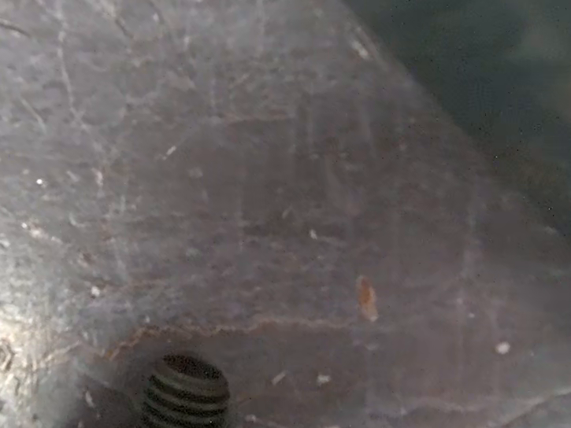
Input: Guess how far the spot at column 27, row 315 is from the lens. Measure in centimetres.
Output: 8.4 cm.
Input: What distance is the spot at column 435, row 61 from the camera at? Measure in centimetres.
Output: 8.7 cm.
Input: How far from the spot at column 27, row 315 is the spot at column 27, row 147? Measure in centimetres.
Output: 2.8 cm.
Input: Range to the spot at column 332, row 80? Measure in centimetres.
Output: 8.5 cm.
